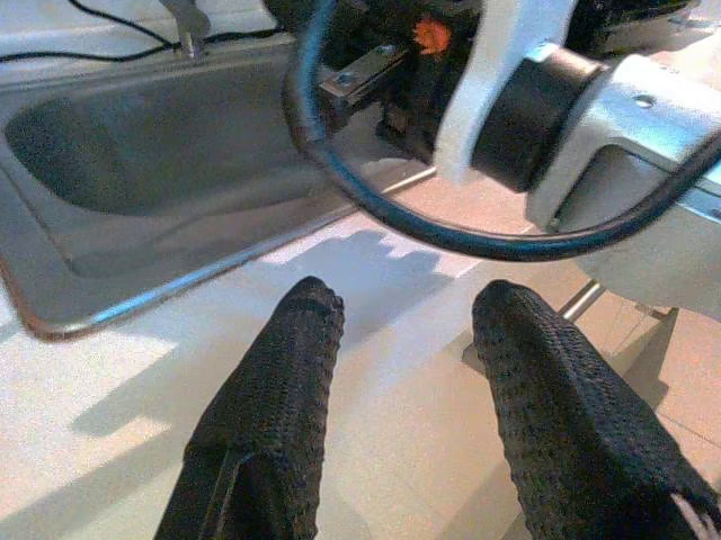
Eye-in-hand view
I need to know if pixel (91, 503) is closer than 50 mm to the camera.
no
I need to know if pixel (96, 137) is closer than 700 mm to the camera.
yes
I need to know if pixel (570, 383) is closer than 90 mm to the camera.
yes
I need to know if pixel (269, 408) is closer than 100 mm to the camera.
yes
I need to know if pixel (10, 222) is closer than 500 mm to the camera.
yes
